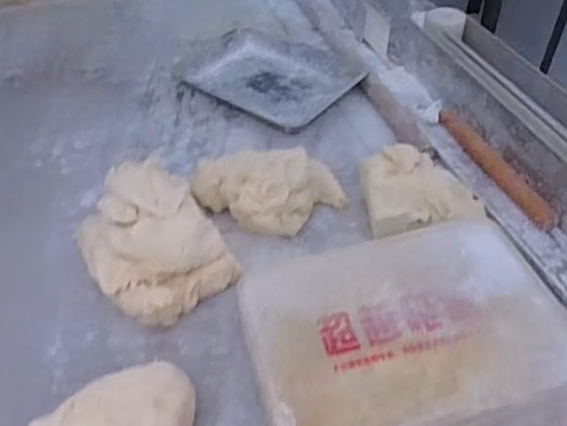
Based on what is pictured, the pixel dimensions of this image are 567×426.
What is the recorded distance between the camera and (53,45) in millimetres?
1293

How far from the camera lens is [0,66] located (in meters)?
1.236

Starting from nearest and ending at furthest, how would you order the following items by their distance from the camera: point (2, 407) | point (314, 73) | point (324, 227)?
point (2, 407)
point (324, 227)
point (314, 73)

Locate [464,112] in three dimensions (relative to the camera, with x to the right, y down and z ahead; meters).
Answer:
(0.330, -0.182, 0.958)

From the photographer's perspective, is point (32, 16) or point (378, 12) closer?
point (378, 12)

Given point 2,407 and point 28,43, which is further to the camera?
point 28,43

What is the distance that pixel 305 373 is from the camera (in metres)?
0.543

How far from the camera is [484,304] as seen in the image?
591 millimetres

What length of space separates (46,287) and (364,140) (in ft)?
1.936

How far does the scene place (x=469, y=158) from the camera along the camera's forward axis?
0.917m

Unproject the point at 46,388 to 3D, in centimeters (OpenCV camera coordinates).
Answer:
(-29.1, 21.6, 64.6)

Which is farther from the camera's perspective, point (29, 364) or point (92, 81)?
point (92, 81)

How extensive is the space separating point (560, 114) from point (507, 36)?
2.832ft

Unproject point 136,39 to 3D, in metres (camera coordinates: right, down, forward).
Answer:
(-0.354, -0.418, 1.266)

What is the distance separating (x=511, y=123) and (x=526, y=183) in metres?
0.101

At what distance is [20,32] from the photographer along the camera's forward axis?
1354 millimetres

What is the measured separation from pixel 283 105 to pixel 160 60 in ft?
1.098

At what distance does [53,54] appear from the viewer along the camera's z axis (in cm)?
126.0

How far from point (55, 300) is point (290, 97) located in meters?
0.589

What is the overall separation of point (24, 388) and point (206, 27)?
94.2cm

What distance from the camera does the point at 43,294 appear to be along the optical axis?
752 millimetres

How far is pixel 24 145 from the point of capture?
998mm

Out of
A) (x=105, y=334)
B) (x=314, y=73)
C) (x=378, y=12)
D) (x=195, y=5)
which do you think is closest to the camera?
(x=105, y=334)
